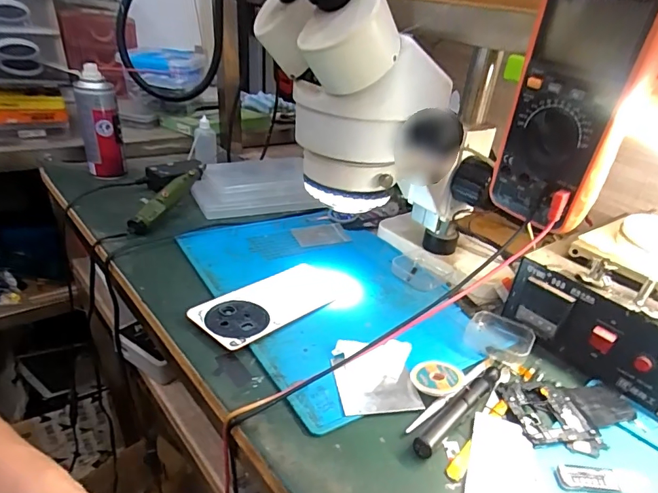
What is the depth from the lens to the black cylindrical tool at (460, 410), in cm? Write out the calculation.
Edges: (498, 366), (415, 454)
Actual span across the view ≈ 10.0 cm
Apparent span = √((498 - 415)² + (454 - 366)²) = 121 px
Focal length ≈ 440 px
Distance = focal length × actual span / apparent span = 440 × 10.0 / 121 = 36.4 cm
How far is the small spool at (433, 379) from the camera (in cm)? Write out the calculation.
Edges: (409, 377), (463, 377)
Actual span across the view ≈ 4.7 cm
Apparent span = 463 - 409 = 54 px
Distance = focal length × actual span / apparent span = 440 × 4.7 / 54 = 38.3 cm
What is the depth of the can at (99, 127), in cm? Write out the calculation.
Edges: (89, 62), (107, 178)
Actual span across the view ≈ 17.5 cm
Apparent span = √((107 - 89)² + (178 - 62)²) = 117 px
Distance = focal length × actual span / apparent span = 440 × 17.5 / 117 = 65.8 cm
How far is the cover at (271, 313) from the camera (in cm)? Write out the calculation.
Edges: (199, 328), (333, 273)
Actual span across the view ≈ 14.9 cm
Apparent span = √((333 - 199)² + (328 - 273)²) = 145 px
Distance = focal length × actual span / apparent span = 440 × 14.9 / 145 = 45.2 cm
